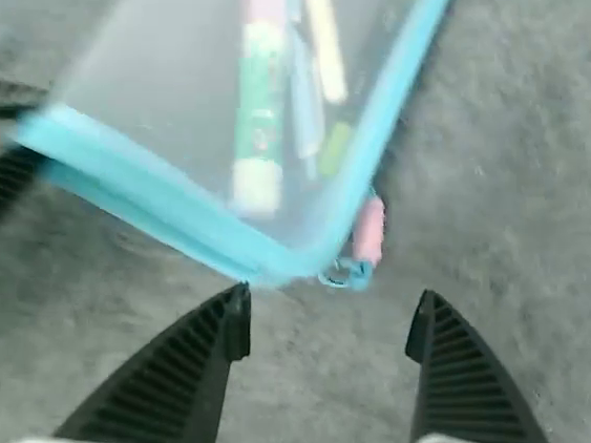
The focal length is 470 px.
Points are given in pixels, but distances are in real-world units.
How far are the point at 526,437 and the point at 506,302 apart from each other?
0.202 metres

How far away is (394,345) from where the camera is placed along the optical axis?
0.852 ft

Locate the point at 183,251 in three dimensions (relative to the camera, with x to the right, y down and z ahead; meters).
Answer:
(-0.057, 0.015, 0.239)

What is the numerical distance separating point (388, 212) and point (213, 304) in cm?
15.7

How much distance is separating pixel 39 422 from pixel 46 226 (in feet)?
0.336

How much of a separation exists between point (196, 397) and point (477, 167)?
0.218 m

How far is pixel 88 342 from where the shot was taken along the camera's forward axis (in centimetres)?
24.6

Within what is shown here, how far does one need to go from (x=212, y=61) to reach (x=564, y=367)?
256 millimetres

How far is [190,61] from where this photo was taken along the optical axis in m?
0.242

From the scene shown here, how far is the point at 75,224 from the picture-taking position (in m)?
0.243

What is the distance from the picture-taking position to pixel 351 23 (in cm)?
25.3

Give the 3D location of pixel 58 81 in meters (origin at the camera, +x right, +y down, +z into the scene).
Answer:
(-0.119, -0.070, 0.239)

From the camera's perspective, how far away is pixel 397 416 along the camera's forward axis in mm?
261

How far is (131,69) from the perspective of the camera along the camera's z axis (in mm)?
237

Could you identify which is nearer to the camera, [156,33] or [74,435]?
[74,435]

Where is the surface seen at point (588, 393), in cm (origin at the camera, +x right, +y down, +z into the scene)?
(16.7, 9.8, 27.0)

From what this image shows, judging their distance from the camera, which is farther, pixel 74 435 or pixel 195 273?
pixel 195 273

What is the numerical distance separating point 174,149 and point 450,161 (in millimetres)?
148

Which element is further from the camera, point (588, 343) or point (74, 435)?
point (588, 343)

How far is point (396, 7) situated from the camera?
0.258 meters

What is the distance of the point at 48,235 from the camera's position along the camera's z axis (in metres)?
0.242
